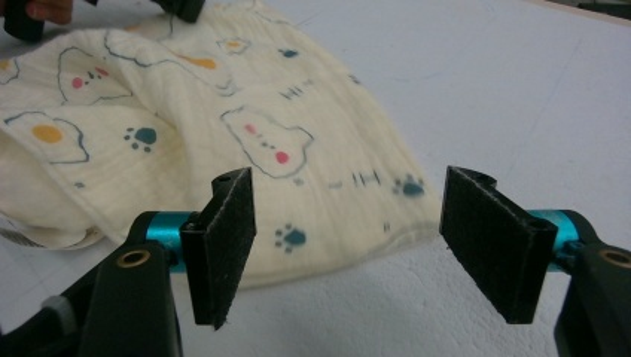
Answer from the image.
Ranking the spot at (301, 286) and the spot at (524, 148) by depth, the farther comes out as the spot at (524, 148).
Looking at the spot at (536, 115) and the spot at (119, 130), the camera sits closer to the spot at (119, 130).
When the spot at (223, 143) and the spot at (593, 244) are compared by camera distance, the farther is the spot at (223, 143).
